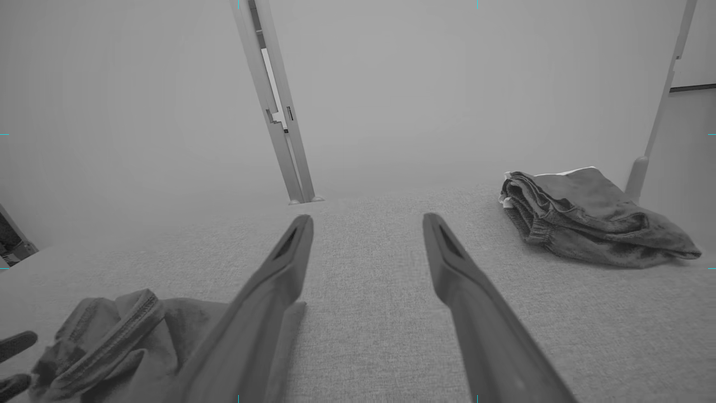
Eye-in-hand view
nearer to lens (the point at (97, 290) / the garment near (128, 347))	the garment near (128, 347)
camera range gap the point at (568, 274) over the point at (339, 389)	6.0cm
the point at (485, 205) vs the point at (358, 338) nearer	the point at (358, 338)
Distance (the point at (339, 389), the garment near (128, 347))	15.0cm
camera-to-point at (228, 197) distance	83.6cm
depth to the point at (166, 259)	38.5cm
